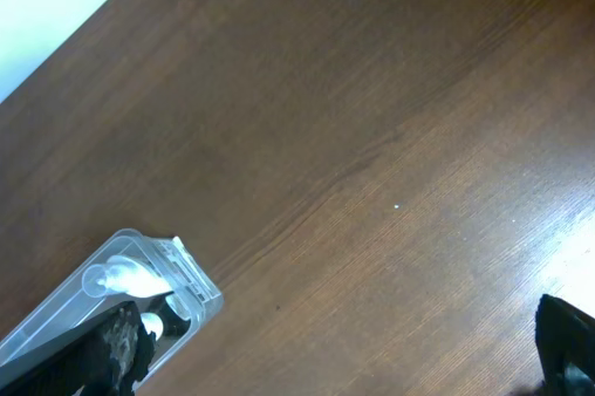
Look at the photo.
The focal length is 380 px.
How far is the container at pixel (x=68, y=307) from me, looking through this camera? The container at pixel (x=68, y=307) is at a depth of 16.7 inches.
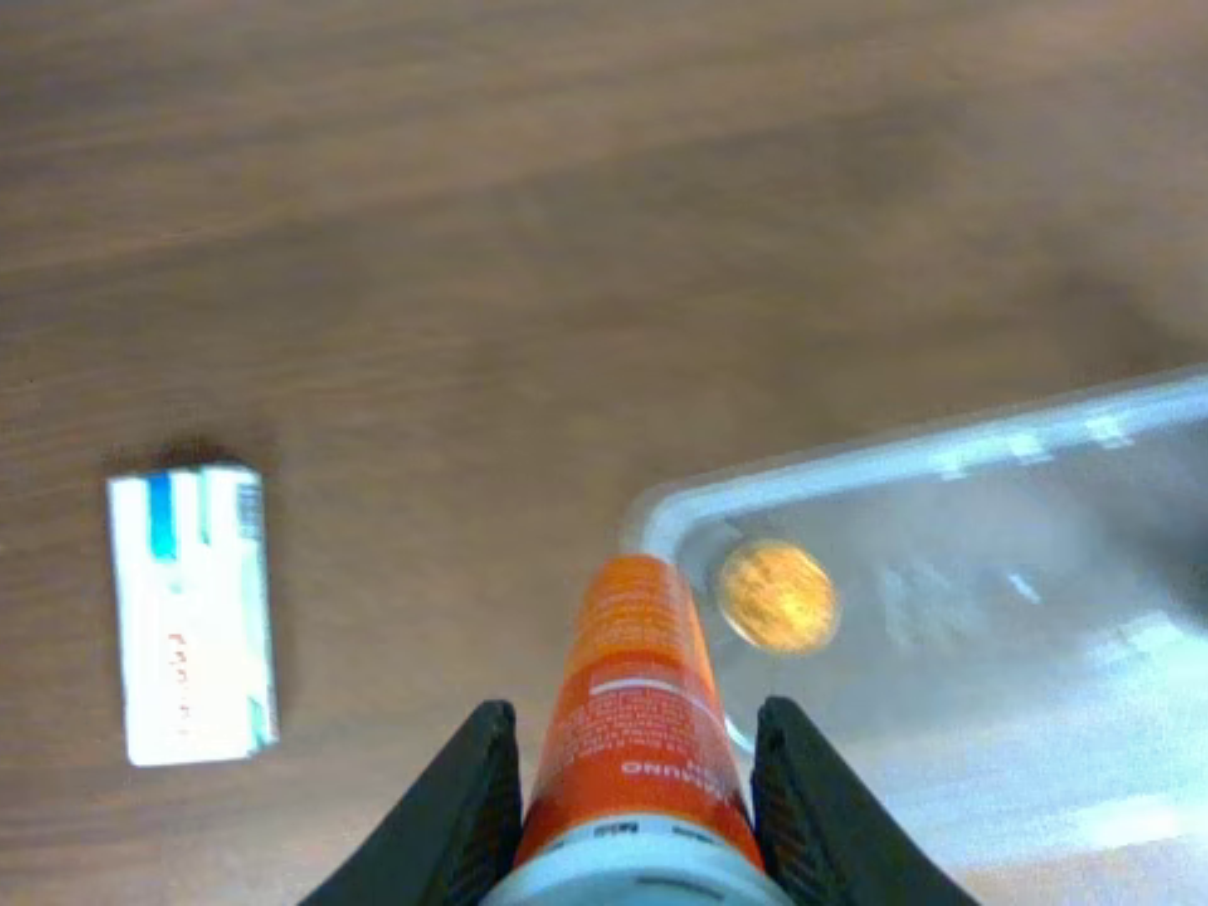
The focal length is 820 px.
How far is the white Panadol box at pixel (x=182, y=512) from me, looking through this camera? The white Panadol box at pixel (x=182, y=512) is at a depth of 13.7 inches.
